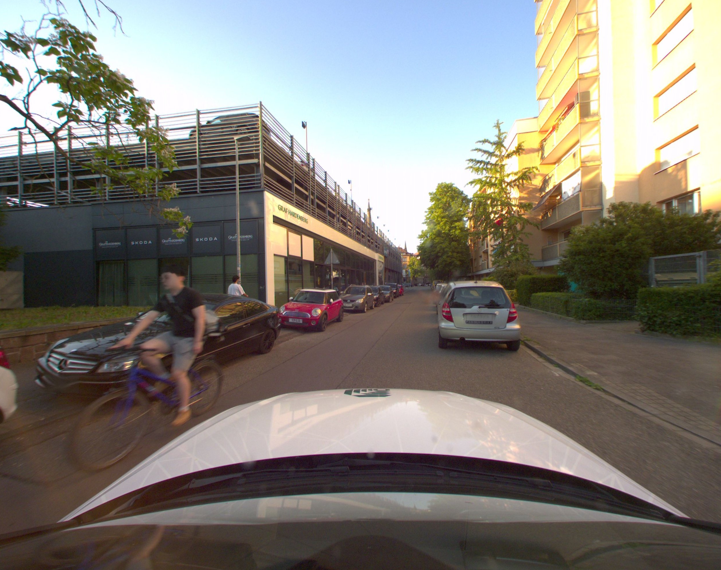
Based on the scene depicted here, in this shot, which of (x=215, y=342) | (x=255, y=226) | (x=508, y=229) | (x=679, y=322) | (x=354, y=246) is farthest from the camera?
(x=354, y=246)

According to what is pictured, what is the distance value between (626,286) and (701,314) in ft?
9.26

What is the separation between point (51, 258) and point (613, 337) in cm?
2377

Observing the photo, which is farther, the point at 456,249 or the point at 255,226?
the point at 456,249

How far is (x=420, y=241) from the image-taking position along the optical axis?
4796 cm

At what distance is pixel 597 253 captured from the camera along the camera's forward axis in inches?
358

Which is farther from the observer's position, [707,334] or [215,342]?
[707,334]

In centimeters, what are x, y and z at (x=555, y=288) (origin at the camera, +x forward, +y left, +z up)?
(1336, -935, -19)

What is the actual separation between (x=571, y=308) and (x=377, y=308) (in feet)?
35.7

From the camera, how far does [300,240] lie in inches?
639

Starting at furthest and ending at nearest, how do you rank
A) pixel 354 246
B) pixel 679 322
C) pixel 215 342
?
pixel 354 246 → pixel 679 322 → pixel 215 342

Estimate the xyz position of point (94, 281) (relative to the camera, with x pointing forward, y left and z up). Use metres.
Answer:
(13.97, 13.17, 0.17)

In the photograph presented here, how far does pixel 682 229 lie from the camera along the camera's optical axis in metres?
8.84

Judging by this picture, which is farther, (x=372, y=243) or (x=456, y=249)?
(x=456, y=249)

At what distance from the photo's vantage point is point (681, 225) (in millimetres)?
9037

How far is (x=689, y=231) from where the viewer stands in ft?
29.7

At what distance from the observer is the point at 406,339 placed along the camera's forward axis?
7.77 metres

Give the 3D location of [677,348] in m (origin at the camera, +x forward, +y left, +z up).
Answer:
(5.64, -6.46, -1.28)

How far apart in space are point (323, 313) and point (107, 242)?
1236cm

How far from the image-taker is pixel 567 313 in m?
10.2

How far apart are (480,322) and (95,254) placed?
58.2ft

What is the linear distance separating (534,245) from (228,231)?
23.5m

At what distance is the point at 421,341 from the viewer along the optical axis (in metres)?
7.42
